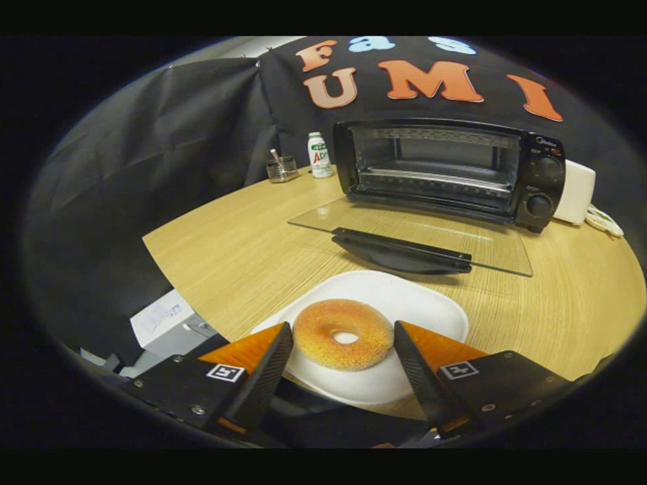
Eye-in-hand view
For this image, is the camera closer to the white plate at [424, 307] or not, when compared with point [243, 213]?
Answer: yes
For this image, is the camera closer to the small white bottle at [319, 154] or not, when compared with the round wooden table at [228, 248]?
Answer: no
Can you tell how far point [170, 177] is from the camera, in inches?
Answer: The depth is 36.9 in.
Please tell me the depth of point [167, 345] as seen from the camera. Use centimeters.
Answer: The camera is 72.0 cm from point [167, 345].
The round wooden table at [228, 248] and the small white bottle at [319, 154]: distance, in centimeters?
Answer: roughly 55.4 cm
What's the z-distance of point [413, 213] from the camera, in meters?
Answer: I'd say 0.346 m.
